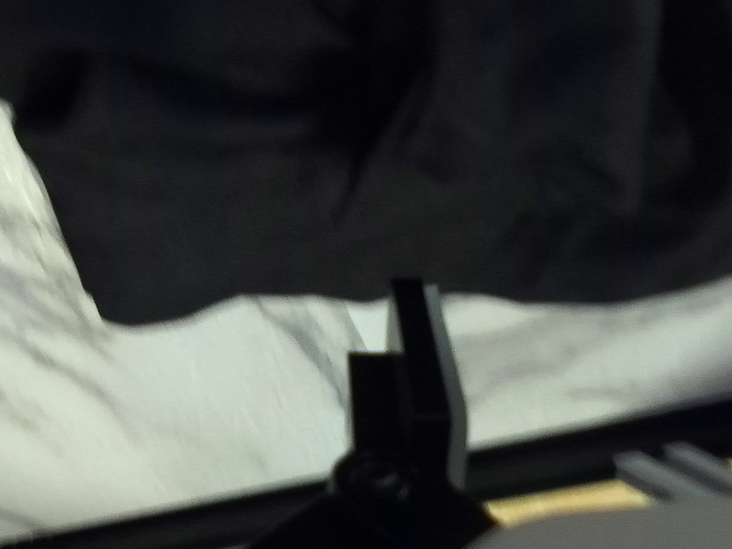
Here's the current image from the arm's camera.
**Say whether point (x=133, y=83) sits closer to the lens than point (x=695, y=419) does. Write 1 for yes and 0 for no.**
1

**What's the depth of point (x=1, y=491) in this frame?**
about 36.7 centimetres

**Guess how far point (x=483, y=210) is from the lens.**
about 26.5 centimetres

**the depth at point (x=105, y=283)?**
about 27.8 centimetres

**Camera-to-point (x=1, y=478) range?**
about 36.1 centimetres

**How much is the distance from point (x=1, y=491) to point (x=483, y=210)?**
about 24.7 centimetres

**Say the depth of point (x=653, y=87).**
about 23.1 centimetres

